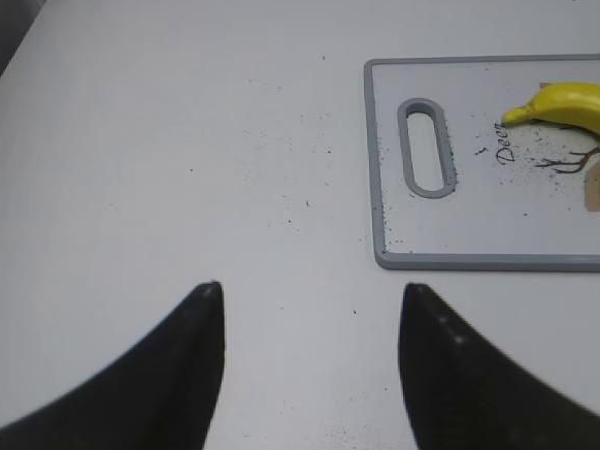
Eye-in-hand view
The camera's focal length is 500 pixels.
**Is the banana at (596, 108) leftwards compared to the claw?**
Nope

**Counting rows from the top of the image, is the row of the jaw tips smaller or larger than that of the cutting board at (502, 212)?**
The row number is larger for the jaw tips.

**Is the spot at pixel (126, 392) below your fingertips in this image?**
Yep.

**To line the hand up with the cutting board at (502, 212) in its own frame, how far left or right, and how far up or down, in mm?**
It's 148 mm to the right and 81 mm down.

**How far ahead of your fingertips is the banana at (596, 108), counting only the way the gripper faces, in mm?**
Roughly 303 mm ahead of the tips.

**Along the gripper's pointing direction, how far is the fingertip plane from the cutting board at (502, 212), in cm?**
25.4 cm.

